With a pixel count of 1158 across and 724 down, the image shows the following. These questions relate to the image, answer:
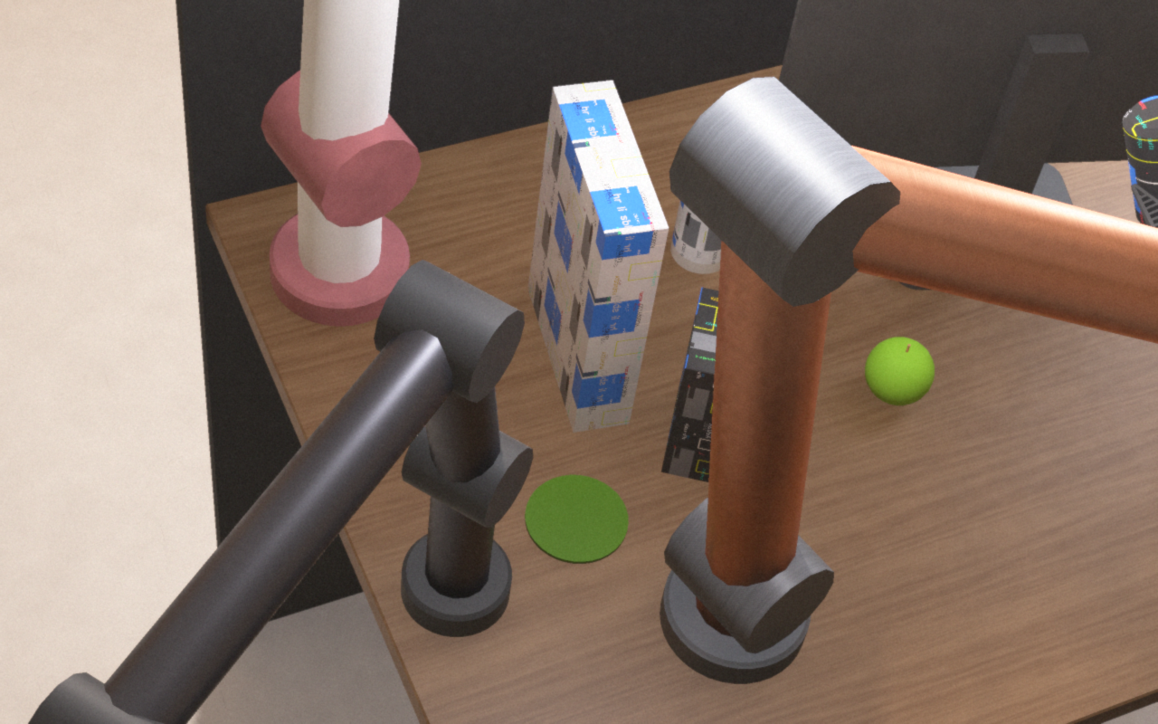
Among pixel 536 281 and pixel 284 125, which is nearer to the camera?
pixel 284 125

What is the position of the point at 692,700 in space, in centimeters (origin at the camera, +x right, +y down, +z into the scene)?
(9.9, 29.4, 174.7)

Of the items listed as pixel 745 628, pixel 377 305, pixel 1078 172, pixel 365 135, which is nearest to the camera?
pixel 745 628

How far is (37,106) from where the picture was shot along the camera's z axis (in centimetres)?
327.1

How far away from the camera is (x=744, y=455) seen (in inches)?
58.90

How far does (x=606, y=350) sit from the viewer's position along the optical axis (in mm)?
1821

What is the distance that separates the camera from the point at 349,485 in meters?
1.35

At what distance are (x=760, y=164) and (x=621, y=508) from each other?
67.9 cm

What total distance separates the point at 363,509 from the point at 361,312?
21.5cm

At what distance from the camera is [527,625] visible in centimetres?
177.7

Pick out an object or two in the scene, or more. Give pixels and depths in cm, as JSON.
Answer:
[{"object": "coaster", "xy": [576, 519], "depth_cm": 184.7}]

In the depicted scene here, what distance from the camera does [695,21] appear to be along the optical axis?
2.14 m

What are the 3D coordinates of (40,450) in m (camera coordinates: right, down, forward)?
(-0.767, 0.126, 2.860)

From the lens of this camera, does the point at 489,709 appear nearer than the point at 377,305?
Yes

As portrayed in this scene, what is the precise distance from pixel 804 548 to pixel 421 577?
1.099ft

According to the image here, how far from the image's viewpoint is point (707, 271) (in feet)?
6.73

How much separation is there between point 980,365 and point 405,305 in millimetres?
803

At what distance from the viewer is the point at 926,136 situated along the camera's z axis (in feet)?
6.57
